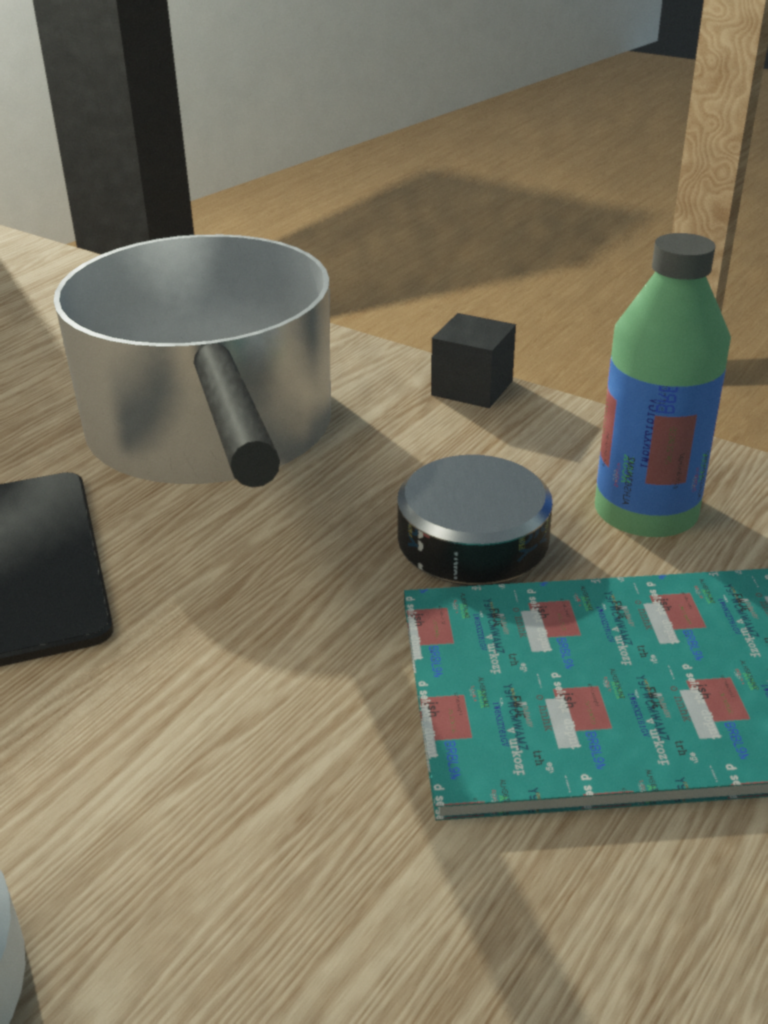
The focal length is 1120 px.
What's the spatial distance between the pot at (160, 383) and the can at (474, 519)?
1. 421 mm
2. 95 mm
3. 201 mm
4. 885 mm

3

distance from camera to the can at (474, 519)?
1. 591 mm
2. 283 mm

1

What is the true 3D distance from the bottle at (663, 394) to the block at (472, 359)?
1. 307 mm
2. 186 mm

2

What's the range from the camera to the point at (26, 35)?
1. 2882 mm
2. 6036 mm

1

